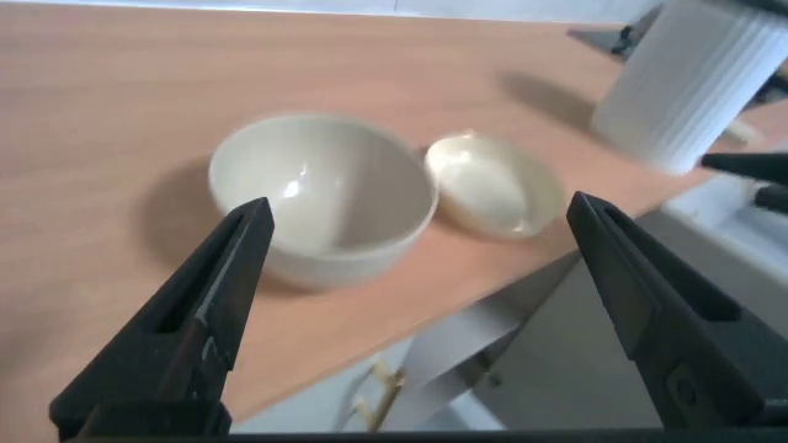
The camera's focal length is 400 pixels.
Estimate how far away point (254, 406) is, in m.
0.203
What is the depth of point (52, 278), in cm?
22.9
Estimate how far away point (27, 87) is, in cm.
37.0
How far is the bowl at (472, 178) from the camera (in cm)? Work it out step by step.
Actual size ≈ 13.6 cm
Edge pixels: (426, 155), (554, 219)
Size in the image = √((554 - 426)² + (219 - 155)²) = 143 px
Distance = focal length × actual size / size in the image = 400 × 13.6 / 143 = 38.0 cm
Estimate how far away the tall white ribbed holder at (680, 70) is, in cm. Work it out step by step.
Actual size ≈ 14.5 cm
Edge pixels: (641, 43), (740, 110)
Size in the image = √((740 - 641)² + (110 - 43)²) = 120 px
Distance = focal length × actual size / size in the image = 400 × 14.5 / 120 = 48.3 cm
